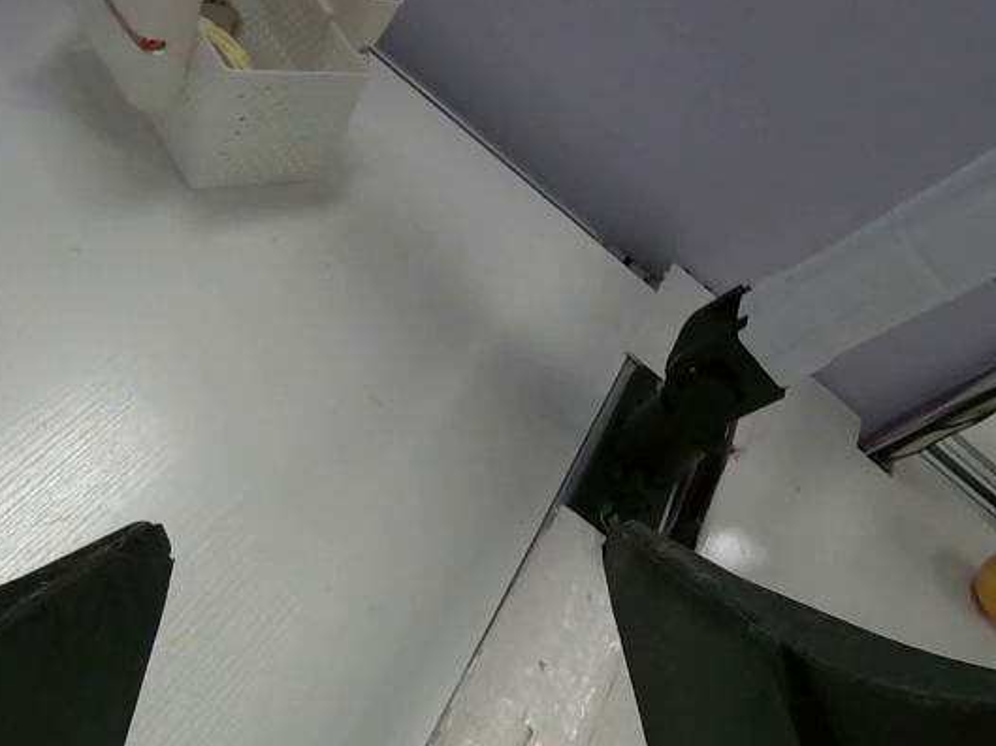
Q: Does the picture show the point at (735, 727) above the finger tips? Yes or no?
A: No
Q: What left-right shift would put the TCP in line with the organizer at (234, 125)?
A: 11.5 cm left
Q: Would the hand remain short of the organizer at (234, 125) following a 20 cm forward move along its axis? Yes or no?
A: Yes
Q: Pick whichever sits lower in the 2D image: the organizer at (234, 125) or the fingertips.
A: The fingertips
